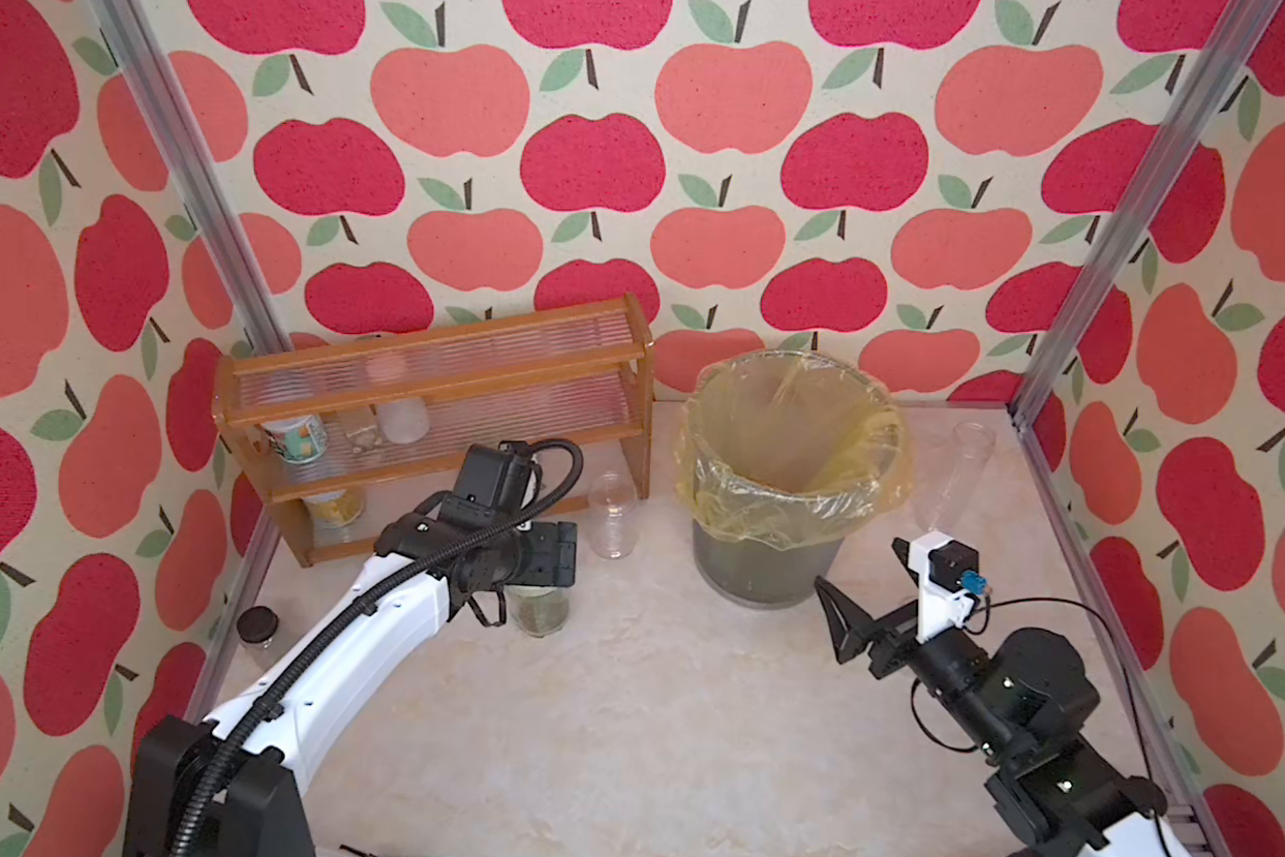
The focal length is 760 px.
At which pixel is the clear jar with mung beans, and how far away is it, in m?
(612, 495), 0.993 m
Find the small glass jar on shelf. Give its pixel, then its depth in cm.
(368, 446), 96.4 cm
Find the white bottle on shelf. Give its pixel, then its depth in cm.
(403, 420), 97.1 cm
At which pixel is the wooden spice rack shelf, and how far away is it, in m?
(309, 430), 0.930 m
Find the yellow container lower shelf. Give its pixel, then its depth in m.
(339, 507), 1.034 m
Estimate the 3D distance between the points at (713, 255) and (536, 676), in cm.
62.3
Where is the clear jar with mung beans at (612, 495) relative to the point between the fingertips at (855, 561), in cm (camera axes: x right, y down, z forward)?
-23.9, -5.8, 25.8
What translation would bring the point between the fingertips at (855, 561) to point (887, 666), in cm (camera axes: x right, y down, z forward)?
0.8, 8.5, -6.5
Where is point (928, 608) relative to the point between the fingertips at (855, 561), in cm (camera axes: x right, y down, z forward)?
2.9, 2.7, -10.3
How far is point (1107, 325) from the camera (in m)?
1.065
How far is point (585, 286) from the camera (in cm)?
110.5
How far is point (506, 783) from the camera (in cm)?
86.2
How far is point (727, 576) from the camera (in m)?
0.988
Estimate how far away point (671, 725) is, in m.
0.901
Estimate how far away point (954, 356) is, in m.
1.199
